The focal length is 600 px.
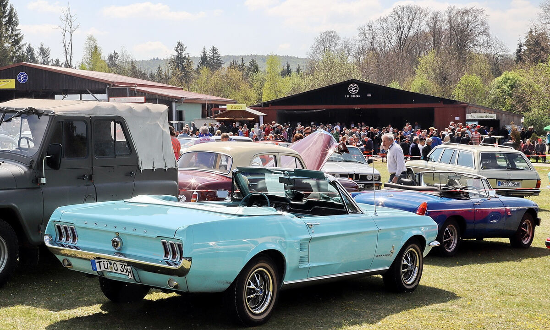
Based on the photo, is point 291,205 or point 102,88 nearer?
point 291,205

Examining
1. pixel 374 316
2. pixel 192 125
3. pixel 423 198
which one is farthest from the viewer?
pixel 192 125

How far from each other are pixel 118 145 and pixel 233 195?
2021 millimetres

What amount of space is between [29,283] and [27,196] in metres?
1.07

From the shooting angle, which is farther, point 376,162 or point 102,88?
point 102,88

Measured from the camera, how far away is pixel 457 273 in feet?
28.4

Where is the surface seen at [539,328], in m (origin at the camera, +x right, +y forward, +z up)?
(2.67, 6.05, -1.65)

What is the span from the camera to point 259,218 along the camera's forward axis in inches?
218

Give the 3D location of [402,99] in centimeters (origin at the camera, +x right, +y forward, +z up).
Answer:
(1066, 5028, 547)

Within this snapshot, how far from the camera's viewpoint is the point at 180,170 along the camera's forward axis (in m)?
10.7

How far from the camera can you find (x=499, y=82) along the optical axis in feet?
230

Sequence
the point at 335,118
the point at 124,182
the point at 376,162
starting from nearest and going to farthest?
the point at 124,182 → the point at 376,162 → the point at 335,118

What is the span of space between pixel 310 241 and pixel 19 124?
13.3 feet

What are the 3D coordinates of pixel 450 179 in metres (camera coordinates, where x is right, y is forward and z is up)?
(3.10, 10.59, -0.26)

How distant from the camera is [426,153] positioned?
21938mm

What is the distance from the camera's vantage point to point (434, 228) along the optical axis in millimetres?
7660

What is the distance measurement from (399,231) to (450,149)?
10762 mm

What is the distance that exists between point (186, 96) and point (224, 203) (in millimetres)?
40760

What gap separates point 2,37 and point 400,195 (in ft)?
251

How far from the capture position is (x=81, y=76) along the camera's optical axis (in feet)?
134

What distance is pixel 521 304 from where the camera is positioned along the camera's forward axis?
7.04 metres

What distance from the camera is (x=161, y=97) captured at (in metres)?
43.1

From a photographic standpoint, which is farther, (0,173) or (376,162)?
(376,162)
